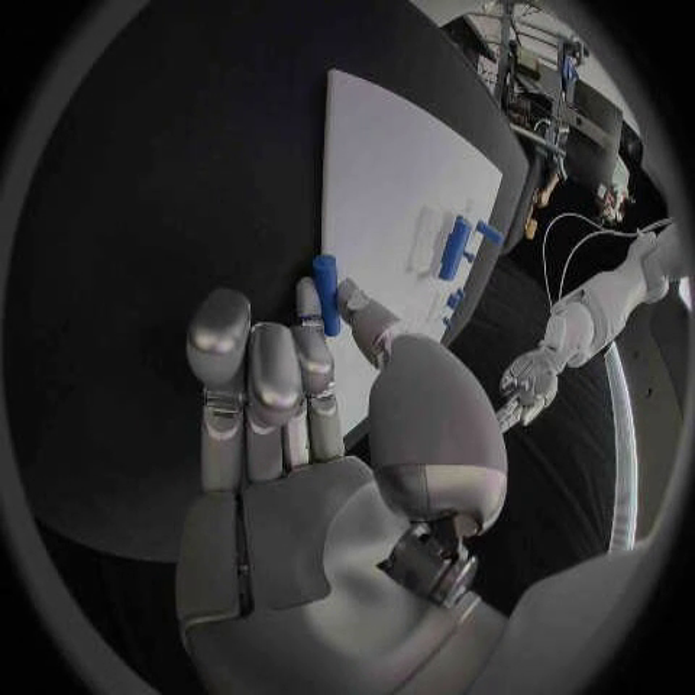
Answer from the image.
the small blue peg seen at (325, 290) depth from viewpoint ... 4.7 inches
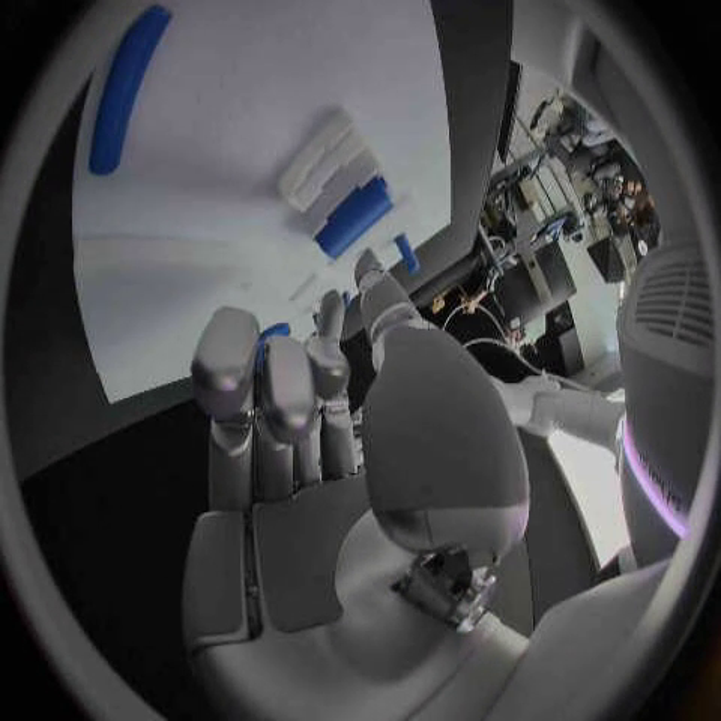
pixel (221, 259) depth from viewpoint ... 5.0 inches
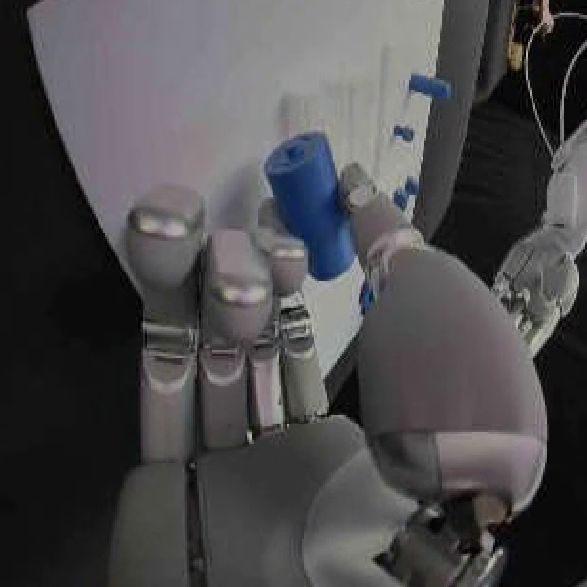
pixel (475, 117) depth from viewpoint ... 66.1 inches
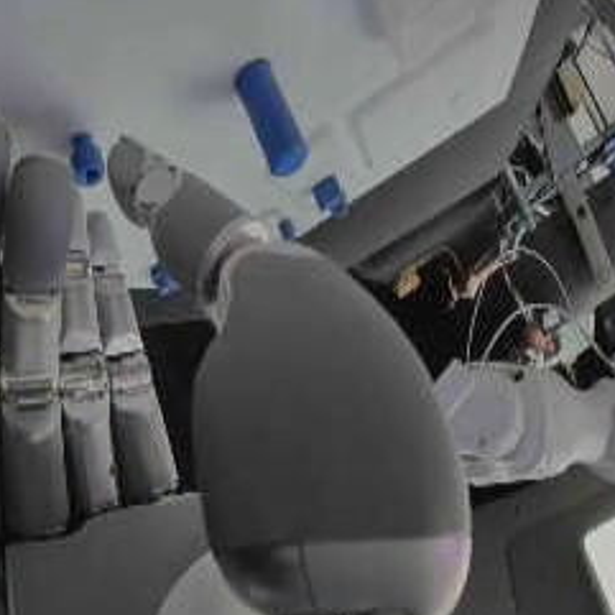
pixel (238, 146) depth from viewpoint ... 7.8 inches
